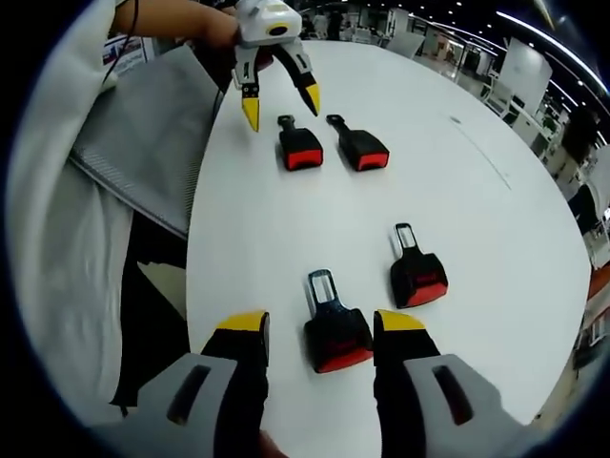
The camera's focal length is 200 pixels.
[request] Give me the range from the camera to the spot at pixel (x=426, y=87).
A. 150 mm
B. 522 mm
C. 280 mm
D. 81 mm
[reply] B.
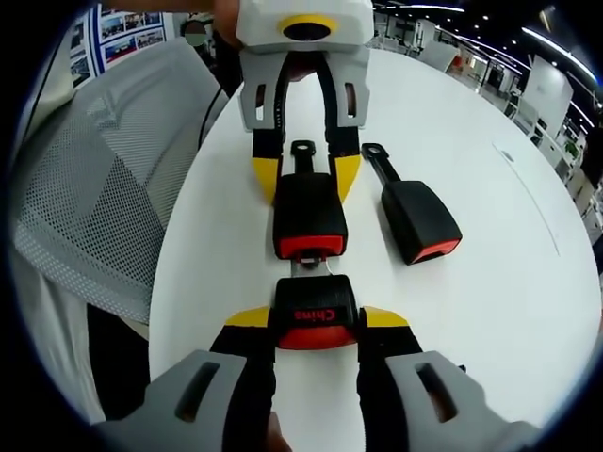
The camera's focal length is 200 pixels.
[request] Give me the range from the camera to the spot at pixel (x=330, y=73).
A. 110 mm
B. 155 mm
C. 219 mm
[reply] A.
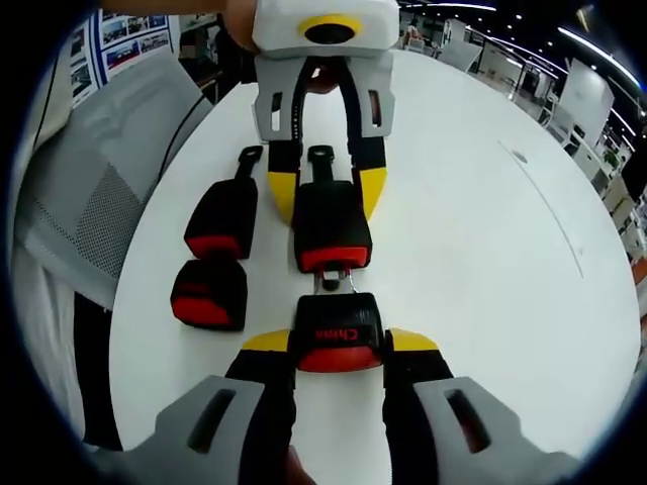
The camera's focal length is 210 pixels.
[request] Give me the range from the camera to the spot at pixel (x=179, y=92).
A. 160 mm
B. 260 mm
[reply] B.
